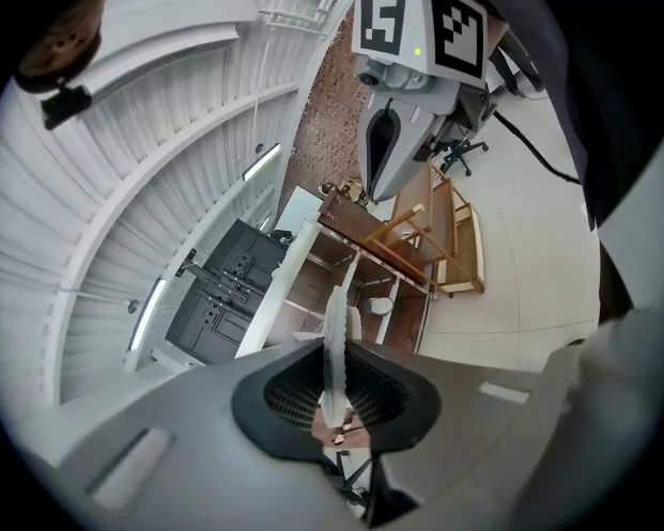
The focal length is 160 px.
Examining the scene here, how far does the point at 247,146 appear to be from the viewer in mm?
2487

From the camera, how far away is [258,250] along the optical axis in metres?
1.324

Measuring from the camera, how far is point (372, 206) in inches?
132.78

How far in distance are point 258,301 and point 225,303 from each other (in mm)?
248

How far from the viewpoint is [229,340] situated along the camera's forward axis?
1065 mm

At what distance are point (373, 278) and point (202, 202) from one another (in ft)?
9.887

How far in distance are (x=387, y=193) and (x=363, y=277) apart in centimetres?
103.7

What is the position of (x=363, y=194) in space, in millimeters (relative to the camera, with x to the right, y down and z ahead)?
(690, -1578, 3393)

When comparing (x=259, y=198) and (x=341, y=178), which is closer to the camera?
(x=341, y=178)

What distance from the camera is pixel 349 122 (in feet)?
8.163

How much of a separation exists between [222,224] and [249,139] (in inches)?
80.76

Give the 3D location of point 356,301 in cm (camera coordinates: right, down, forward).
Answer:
(19.1, 28.4, 123.1)

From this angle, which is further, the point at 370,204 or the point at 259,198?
the point at 259,198

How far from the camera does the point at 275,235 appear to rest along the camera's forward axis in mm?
2392

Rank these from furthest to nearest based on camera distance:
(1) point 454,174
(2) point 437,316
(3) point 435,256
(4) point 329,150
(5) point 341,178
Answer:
(5) point 341,178 > (4) point 329,150 > (1) point 454,174 > (2) point 437,316 > (3) point 435,256

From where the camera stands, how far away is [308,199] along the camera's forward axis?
125.95 inches

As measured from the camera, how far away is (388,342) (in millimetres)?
1080
